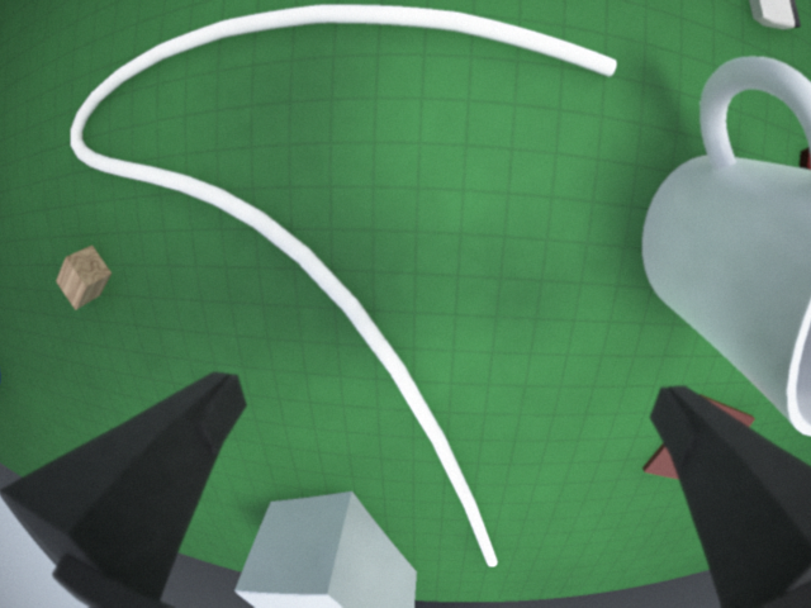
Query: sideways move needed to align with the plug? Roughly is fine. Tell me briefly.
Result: For the plug: 14 centimetres right.
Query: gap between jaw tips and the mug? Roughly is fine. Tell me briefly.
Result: It's 9 centimetres.
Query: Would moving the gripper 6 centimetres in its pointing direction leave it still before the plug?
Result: Yes
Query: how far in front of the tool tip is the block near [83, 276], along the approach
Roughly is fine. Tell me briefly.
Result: About 6 centimetres.
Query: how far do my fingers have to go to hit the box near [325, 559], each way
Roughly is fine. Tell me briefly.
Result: 6 centimetres left, 13 centimetres down and 2 centimetres forward from the fingertips.
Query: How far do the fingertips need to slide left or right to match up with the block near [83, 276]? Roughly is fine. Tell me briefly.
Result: Probably 18 centimetres left.
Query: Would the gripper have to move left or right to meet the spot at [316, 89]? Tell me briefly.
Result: I'd say left.
